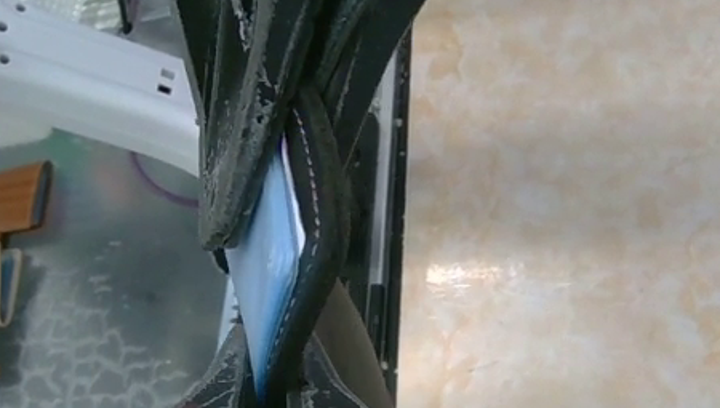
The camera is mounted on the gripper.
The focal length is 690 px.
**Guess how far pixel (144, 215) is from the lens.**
611 millimetres

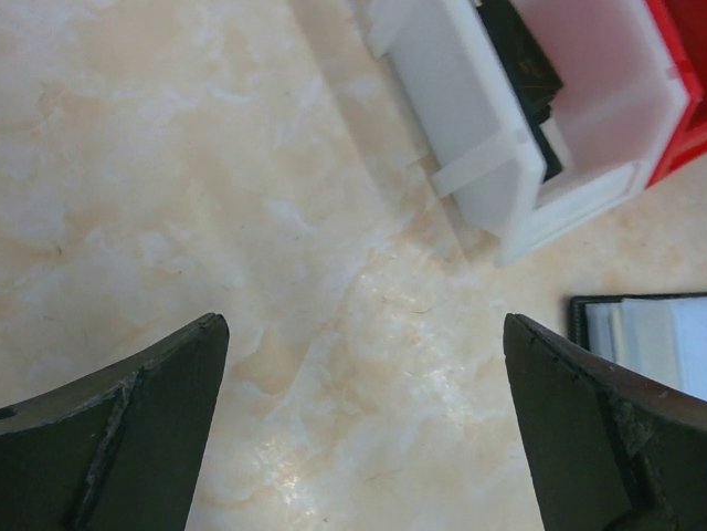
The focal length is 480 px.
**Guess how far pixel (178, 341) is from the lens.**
119 millimetres

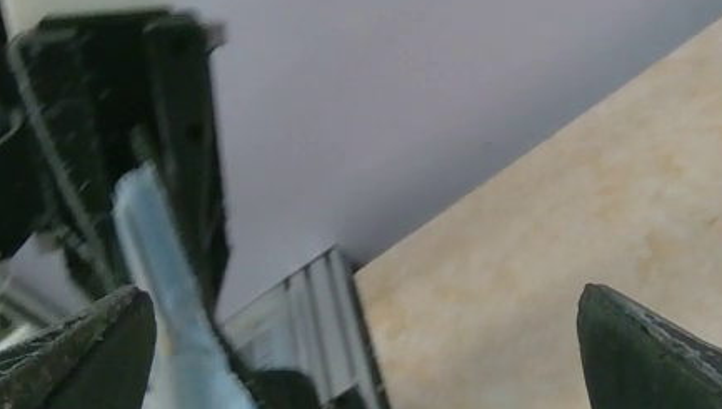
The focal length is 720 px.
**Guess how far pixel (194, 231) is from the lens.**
257 millimetres

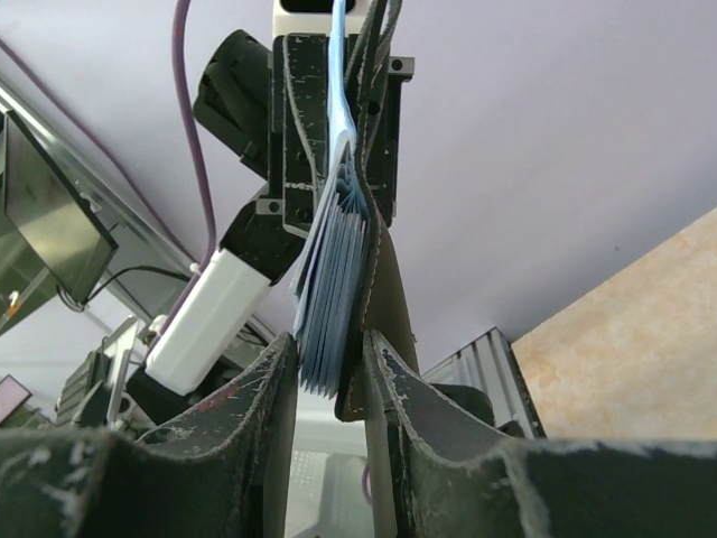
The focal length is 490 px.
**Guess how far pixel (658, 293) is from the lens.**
590 millimetres

